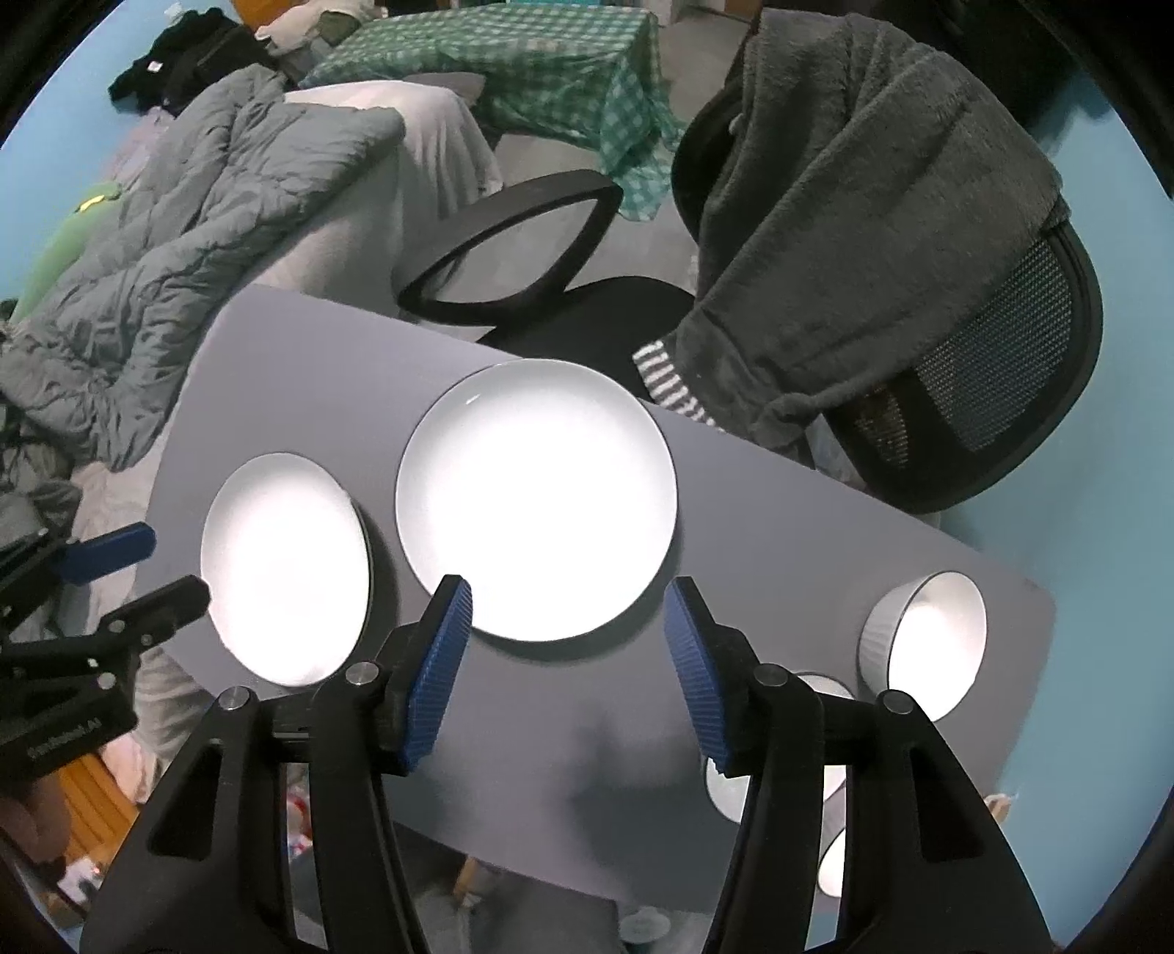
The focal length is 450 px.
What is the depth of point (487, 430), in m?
0.280
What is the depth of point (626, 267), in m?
1.033
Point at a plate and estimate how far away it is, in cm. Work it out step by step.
Location: (536, 485)
Endpoints: (425, 415), (649, 582)
Span in the image = sqrt((649 - 425)^2 + (582 - 415)^2) = 279 px
Actual span ≈ 16.5 cm
Distance = focal length * actual span / span in the image = 450 * 16.5 / 279 = 26.6 cm
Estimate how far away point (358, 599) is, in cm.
27.9
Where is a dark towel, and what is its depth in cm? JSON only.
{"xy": [878, 194], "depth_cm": 23.8}
